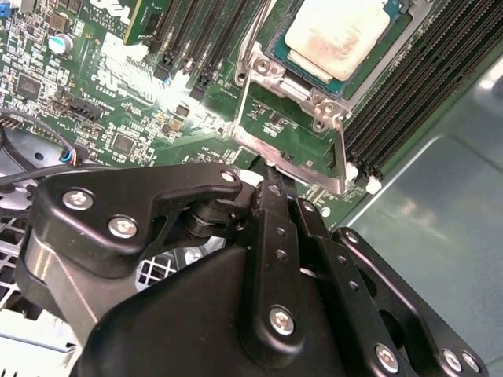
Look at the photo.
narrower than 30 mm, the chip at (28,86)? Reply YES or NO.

YES.

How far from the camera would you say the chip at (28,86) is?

7 in.

